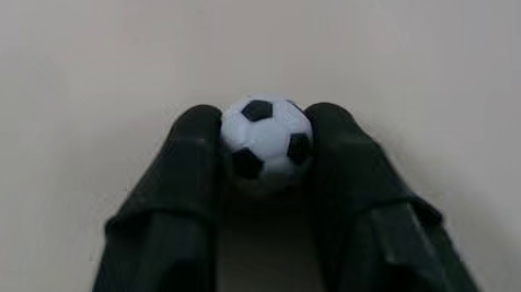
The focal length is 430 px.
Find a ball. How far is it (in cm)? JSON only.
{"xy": [267, 131], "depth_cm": 7.8}
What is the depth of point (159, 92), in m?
0.11
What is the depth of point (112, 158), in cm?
9.6
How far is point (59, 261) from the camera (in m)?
0.08
